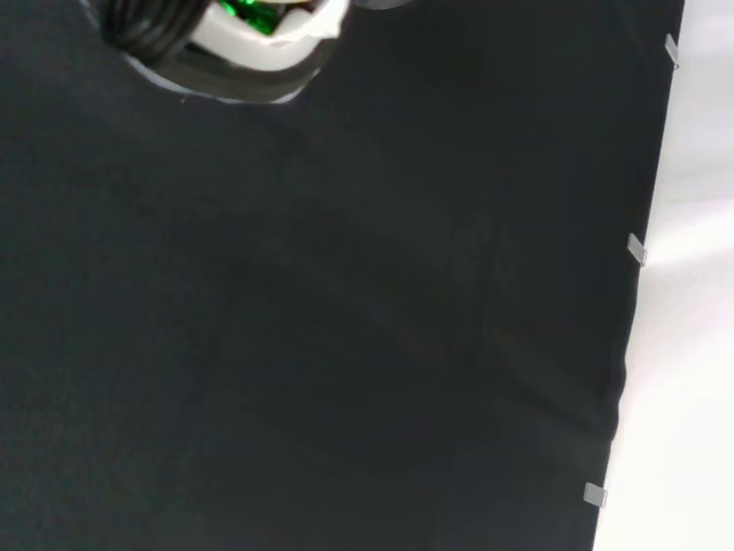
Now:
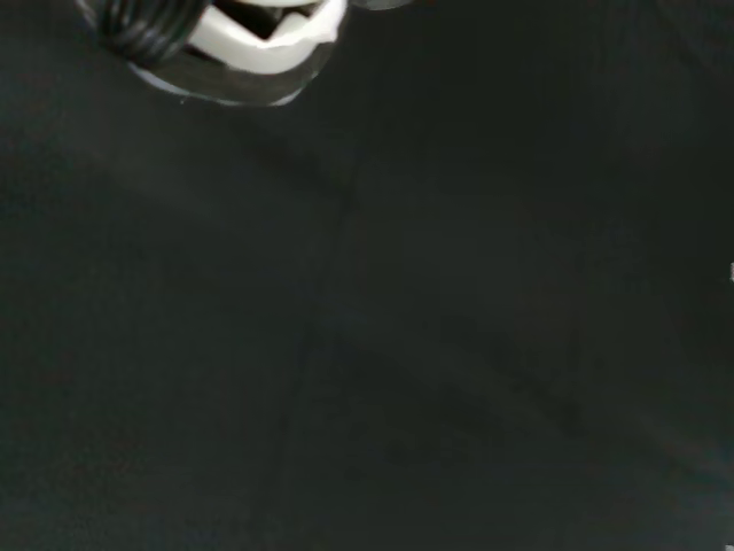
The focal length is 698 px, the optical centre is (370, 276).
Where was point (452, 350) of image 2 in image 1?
[373, 293]
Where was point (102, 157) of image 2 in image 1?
[59, 76]
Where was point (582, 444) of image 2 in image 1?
[476, 385]
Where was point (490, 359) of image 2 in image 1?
[405, 304]
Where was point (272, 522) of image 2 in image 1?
[196, 436]
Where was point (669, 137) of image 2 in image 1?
[590, 110]
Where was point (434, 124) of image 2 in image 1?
[379, 76]
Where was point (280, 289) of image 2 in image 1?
[221, 223]
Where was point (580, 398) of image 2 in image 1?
[480, 345]
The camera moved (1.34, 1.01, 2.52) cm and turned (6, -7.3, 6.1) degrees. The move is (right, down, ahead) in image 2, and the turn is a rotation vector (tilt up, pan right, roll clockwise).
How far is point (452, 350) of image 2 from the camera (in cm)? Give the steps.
In image 1: (373, 293)
Lens distortion: small
With the camera's turn undone = (373, 293) rotated by (-6, 7.3, -6.1) degrees = (469, 362)
Parallax in x = 469 − 452 = 17 px
Pixels from centre = 469 − 370 = 99 px
Depth = (focal length × move right − pixels from centre × move ahead) ÷ parallax = (698 × 1.34 − 99 × 2.52) ÷ 17 = (935.32 − 249.48) ÷ 17 = 685.84 ÷ 17 = 40.3 cm
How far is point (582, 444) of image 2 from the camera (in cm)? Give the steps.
In image 1: (476, 385)
Lens distortion: small
With the camera's turn undone = (476, 385) rotated by (-6, 7.3, -6.1) degrees = (588, 448)
Parallax in x = 588 − 582 = 6 px, too small to triangulate
Estimated depth ≈ 48.0 cm
